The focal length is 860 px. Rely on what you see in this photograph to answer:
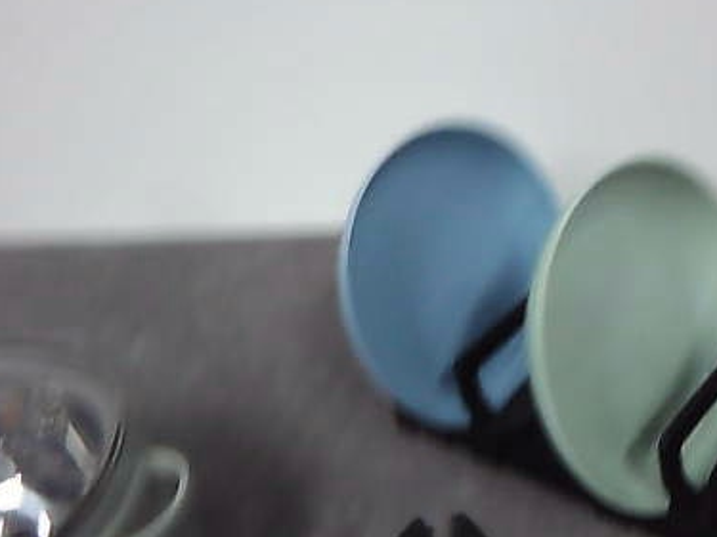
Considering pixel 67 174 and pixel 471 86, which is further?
pixel 67 174

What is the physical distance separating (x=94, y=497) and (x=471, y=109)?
1.637 ft

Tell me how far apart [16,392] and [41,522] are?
8.6cm

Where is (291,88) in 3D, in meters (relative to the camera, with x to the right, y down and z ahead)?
(-0.062, -0.168, 0.843)

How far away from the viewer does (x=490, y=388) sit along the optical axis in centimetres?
57.7

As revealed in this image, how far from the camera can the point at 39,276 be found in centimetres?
97.3

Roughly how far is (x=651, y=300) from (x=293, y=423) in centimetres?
28.4

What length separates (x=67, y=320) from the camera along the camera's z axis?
869 millimetres

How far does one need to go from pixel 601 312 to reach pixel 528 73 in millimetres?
340

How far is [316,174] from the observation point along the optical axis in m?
0.889

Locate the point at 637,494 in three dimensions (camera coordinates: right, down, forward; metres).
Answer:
(0.153, 0.124, 0.457)

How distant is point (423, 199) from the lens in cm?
56.1

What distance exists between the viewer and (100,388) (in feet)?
1.644

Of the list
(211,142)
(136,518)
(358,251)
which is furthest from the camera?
(211,142)

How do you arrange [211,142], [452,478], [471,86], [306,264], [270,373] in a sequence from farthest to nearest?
1. [211,142]
2. [306,264]
3. [471,86]
4. [270,373]
5. [452,478]

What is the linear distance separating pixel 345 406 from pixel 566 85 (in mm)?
334

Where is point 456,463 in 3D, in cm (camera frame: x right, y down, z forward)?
(6.5, 13.0, 56.6)

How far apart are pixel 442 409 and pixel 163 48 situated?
0.500 metres

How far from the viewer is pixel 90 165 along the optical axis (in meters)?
0.988

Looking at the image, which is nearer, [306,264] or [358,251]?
[358,251]

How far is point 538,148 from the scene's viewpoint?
2.569 ft

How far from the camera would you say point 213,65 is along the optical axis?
33.90 inches

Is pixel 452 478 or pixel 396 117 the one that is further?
pixel 396 117
